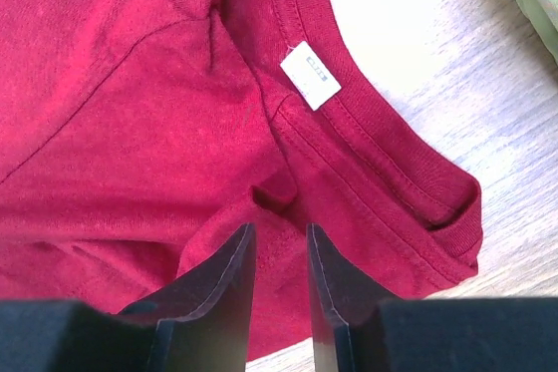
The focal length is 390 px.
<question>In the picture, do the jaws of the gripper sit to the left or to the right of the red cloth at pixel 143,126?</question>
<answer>right</answer>
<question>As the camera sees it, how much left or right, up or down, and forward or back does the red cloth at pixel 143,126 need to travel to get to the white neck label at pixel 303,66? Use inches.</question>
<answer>right: 2.9 inches / up: 1.0 inches / back: 0.4 inches</answer>
